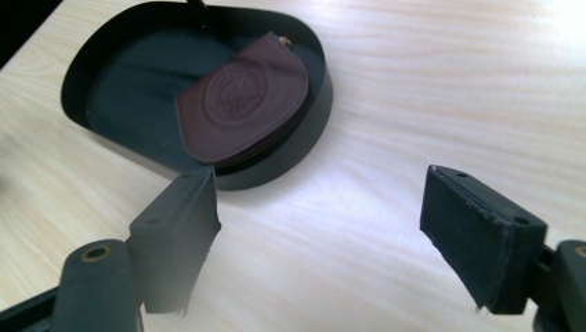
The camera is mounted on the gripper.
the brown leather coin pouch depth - 219 millimeters
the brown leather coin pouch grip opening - 105 millimeters
